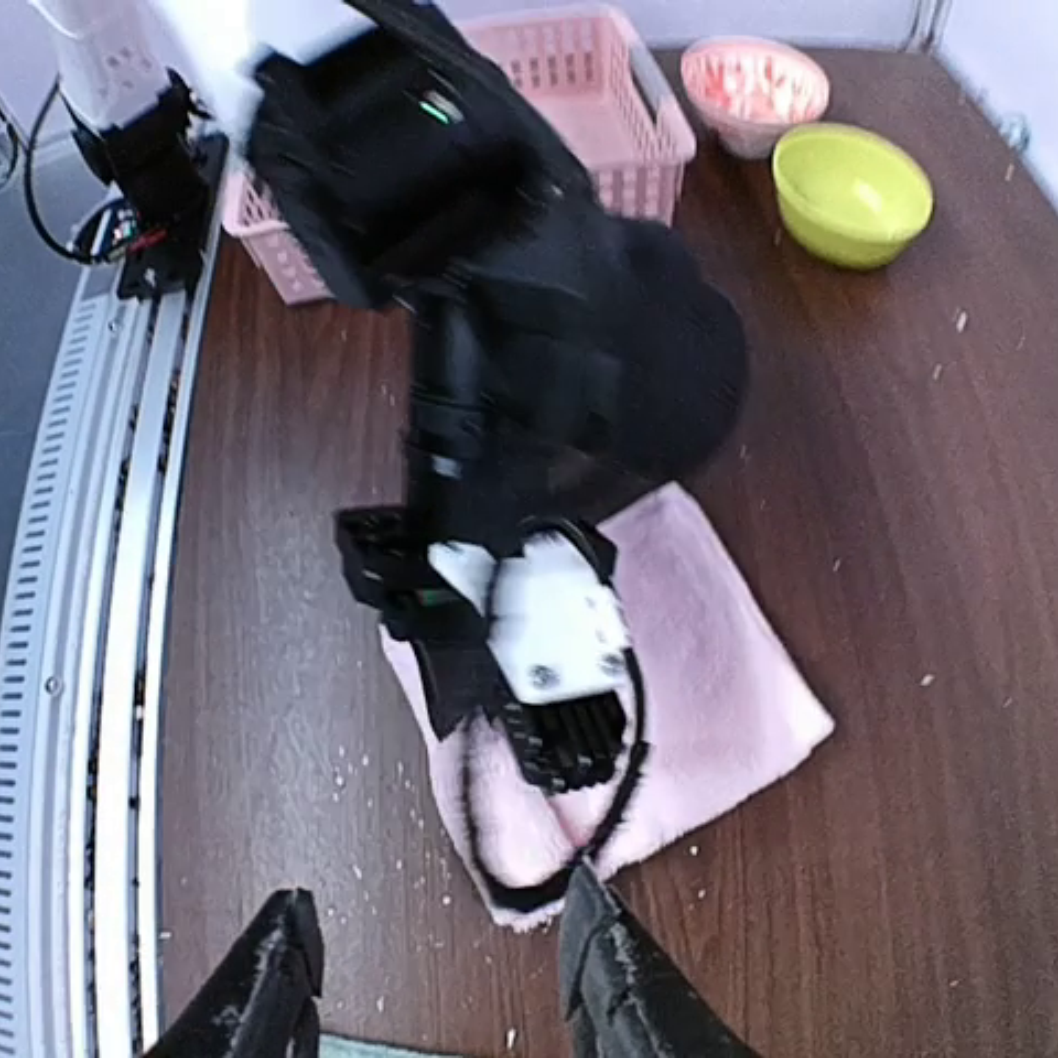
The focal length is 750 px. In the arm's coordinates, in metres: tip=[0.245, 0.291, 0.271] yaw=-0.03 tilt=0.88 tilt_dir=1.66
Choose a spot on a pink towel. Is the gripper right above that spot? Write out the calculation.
Pink towel: pixel (735, 721)
Going straight down, the gripper lands at: (518, 883)
Offset right in the image ≈ 0.108 m
Offset up in the image ≈ 0.069 m
Image right, in the arm's axes = (cos(yaw), sin(yaw)) = (cos(-0.03), sin(-0.03)) = (1.000, -0.030)
Image up, in the arm's axes = (-sin(yaw), cos(yaw)) = (0.030, 1.000)
Move = offset right · image right + offset up · image up = 0.108 · (1.000, -0.030) + 0.069 · (0.030, 1.000) = (0.110, 0.066) m
Target = tip + move = (0.245, 0.291) + (0.110, 0.066) = (0.355, 0.357) m
Distance to move = √(0.110² + 0.066²) = 0.128 m
Lined up (within 0.02 m)? 0.128 ≥ 0.02, so no
